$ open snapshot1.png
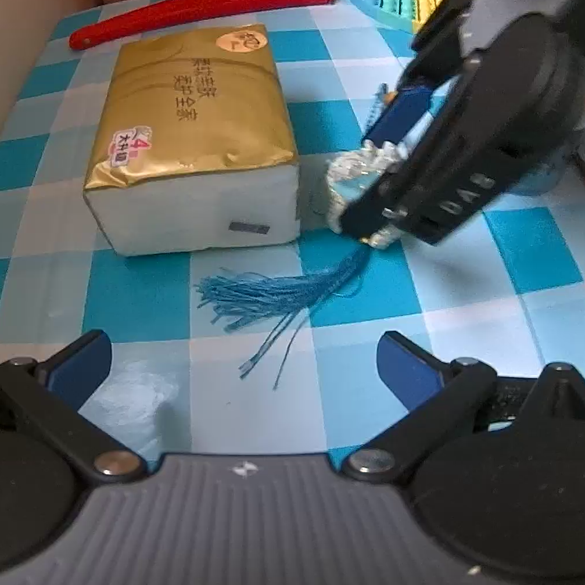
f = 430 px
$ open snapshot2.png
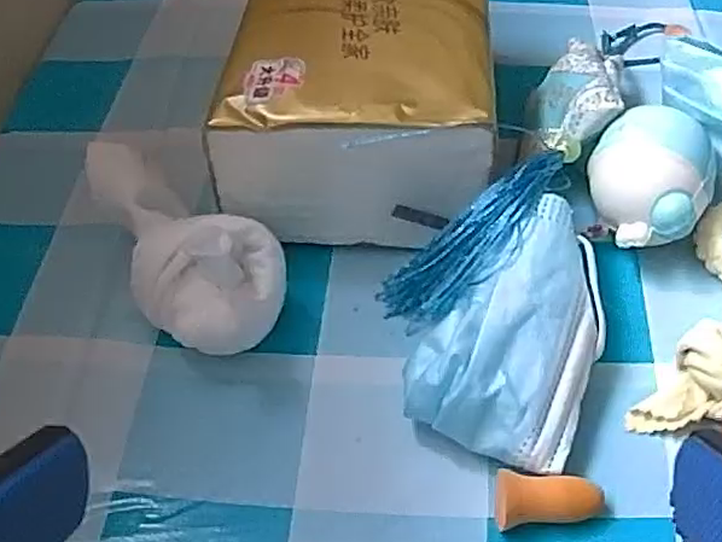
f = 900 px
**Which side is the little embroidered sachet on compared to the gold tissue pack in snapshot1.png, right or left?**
right

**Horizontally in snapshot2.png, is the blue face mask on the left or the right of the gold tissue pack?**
right

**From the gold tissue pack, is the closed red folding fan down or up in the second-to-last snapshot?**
up

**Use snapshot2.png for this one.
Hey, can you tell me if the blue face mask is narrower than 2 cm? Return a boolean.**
false

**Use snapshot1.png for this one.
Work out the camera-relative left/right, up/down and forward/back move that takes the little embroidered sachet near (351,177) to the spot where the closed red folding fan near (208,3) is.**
left by 8.9 cm / up by 19.9 cm / forward by 17.4 cm

